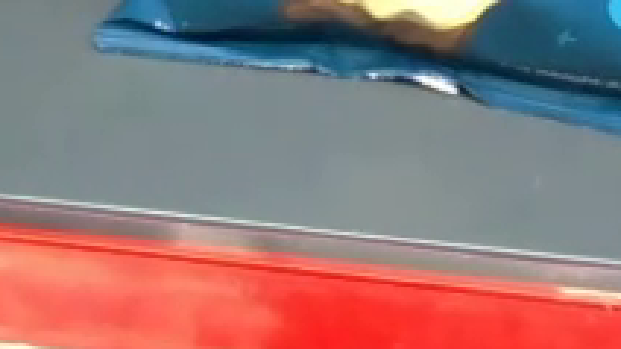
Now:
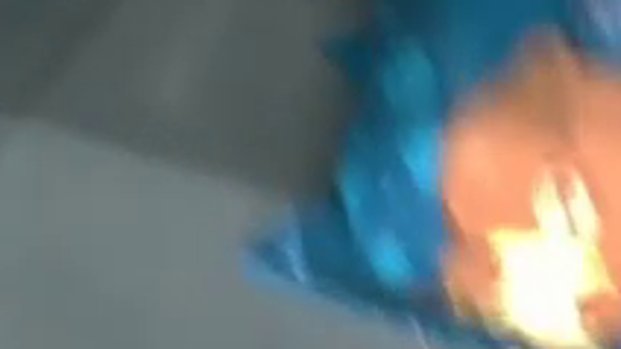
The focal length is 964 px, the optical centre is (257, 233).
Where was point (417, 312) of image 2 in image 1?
[296, 41]
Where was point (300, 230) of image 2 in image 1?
out of view
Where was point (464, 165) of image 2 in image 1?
out of view
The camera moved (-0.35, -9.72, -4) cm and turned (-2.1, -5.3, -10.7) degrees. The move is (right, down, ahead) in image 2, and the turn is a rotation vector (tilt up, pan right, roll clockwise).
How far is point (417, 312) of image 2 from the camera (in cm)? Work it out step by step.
In image 1: (296, 41)
Lens distortion: small
Corrected for the turn = (296, 41) rotated by (2.1, 5.3, 10.7) degrees = (425, 21)
Parallax in y = 21 − 312 = -291 px
Pixels from centre = 21 − 233 = -212 px
Depth = (focal length × move down − pixels from centre × move ahead) ÷ parallax = (964 × (-9.72) − (-212) × (-4)) ÷ (-291) = (-9370.08 − 848) ÷ (-291) = -10218.08 ÷ (-291) = 35.1 cm
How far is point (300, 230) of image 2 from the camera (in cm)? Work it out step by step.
In image 1: out of view, so can't triangulate
Depth by eye ≈ 36.5 cm
